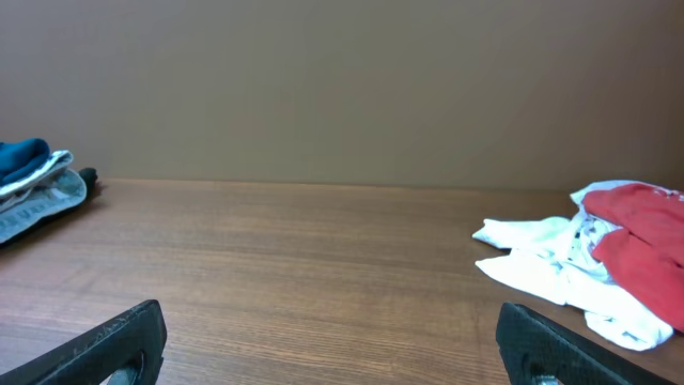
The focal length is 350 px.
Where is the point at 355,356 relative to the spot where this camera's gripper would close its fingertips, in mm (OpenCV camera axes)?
(15, 112, 212)

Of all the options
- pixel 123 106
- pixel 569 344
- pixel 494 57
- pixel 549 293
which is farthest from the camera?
pixel 123 106

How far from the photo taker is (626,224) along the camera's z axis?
422mm

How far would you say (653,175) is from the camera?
0.55m

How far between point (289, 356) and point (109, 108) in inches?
24.32

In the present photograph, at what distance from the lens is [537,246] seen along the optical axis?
1.362 ft

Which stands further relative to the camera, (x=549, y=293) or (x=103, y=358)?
(x=549, y=293)

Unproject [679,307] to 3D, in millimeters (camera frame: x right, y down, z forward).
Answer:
(316, 107, 320)

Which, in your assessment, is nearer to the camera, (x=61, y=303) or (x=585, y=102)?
(x=61, y=303)

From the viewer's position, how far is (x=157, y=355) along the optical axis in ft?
0.30

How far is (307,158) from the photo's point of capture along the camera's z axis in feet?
2.10

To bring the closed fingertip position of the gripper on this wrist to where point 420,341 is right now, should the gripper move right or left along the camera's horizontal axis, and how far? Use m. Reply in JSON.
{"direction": "right", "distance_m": 0.076}

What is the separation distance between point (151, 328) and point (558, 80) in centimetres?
59.4

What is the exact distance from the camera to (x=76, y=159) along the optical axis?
0.74 m

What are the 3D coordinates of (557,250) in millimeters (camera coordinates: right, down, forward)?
(256, 69, 403)

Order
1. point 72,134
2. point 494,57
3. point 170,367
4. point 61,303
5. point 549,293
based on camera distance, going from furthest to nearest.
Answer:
1. point 72,134
2. point 494,57
3. point 61,303
4. point 549,293
5. point 170,367

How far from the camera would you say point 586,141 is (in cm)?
53.9

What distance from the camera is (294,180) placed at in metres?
0.66

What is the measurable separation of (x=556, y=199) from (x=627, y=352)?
0.30 metres

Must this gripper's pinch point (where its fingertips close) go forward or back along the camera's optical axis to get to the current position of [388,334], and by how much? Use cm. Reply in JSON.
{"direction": "forward", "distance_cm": 23.3}

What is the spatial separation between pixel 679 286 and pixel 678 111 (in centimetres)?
30.7

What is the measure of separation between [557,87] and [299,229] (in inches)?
17.17

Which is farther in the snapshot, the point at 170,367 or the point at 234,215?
the point at 234,215

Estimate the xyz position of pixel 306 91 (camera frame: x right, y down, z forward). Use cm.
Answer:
(-5.4, -16.8, 58.2)

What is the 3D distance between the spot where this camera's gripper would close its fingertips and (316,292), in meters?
0.30

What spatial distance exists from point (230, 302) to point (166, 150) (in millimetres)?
432

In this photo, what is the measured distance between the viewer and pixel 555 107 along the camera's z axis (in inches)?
20.63
